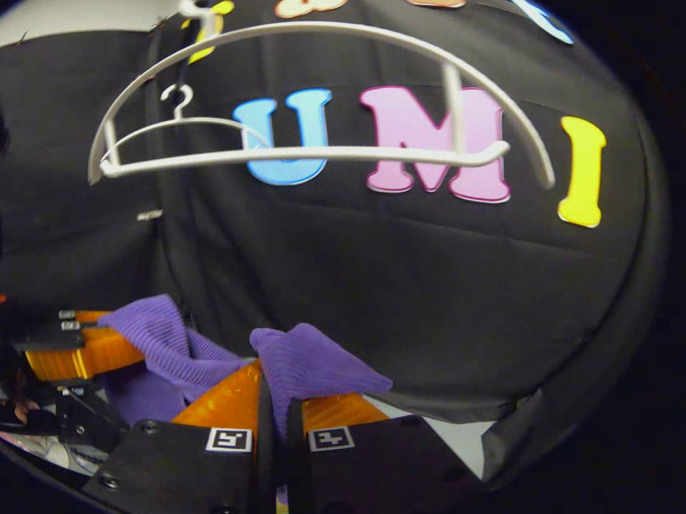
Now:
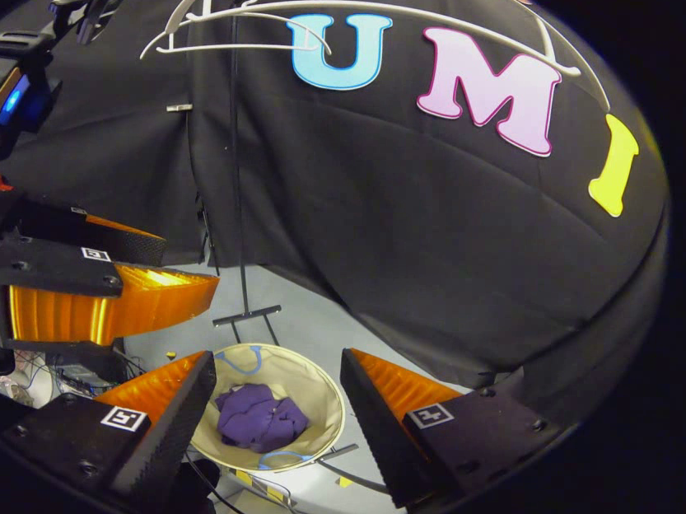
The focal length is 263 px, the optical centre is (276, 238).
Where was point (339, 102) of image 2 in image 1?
[296, 197]
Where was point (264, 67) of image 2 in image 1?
[222, 169]
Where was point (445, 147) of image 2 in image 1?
[404, 223]
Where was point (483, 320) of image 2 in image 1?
[485, 367]
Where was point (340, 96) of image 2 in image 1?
[295, 191]
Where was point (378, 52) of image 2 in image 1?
[322, 133]
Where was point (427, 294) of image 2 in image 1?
[423, 360]
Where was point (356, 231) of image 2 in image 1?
[338, 317]
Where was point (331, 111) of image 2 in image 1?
[290, 207]
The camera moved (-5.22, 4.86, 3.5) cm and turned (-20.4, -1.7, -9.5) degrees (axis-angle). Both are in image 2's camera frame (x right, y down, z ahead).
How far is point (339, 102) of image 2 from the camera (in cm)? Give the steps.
Same point in image 1: (296, 197)
Lens distortion: too large to triangulate
Estimated depth: about 56.2 cm
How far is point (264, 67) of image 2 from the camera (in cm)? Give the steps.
Same point in image 1: (222, 169)
Lens distortion: too large to triangulate
Estimated depth: about 62.2 cm
